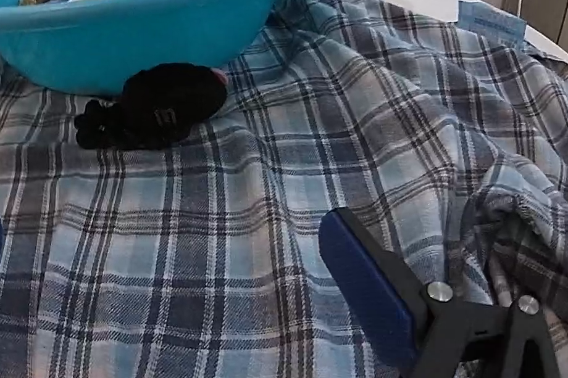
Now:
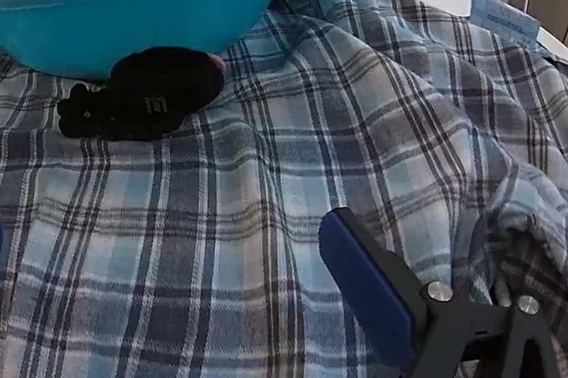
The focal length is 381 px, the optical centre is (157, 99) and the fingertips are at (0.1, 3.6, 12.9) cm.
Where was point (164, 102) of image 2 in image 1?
[173, 113]
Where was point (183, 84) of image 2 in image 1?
[189, 97]
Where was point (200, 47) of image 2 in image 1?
[204, 63]
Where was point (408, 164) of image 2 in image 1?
[399, 159]
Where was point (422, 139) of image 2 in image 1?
[412, 136]
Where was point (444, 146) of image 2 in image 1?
[432, 141]
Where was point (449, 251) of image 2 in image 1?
[440, 233]
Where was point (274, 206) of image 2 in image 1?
[278, 202]
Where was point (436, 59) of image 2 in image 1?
[424, 63]
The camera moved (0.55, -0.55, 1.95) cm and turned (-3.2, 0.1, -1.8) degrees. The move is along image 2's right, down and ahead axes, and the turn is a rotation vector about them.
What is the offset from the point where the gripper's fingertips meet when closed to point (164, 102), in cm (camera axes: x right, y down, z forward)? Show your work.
Same point in image 1: (173, 113)
Lens distortion: too large to triangulate
Depth by eye ≈ 21.7 cm
Right of the camera = (x - centre x) * depth / focal length = (164 - 157) * 21.7 / 381 = 0.4 cm
Down from the camera = (y - centre y) * depth / focal length = (102 - 99) * 21.7 / 381 = 0.2 cm
From the fingertips = (right, down, depth) - fingertips = (0.4, 0.2, 21.7) - (0.1, 3.6, 12.9) = (0.3, -3.4, 8.8) cm
Between the fingers? no
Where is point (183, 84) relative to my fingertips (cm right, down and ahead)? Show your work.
Same point in image 1: (189, 97)
Lens distortion: small
Corrected for the turn = (189, 97) rotated by (3.2, -0.1, 1.8) degrees = (189, 77)
Disparity in y = 77 - 84 = -7 px, too small to triangulate
Depth by eye ≈ 21.5 cm
Right of the camera = (x - centre x) * depth / focal length = (183 - 157) * 21.5 / 381 = 1.5 cm
Down from the camera = (y - centre y) * depth / focal length = (84 - 99) * 21.5 / 381 = -0.8 cm
From the fingertips = (right, down, depth) - fingertips = (1.5, -0.8, 21.5) - (0.1, 3.6, 12.9) = (1.4, -4.4, 8.6) cm
Between the fingers? no
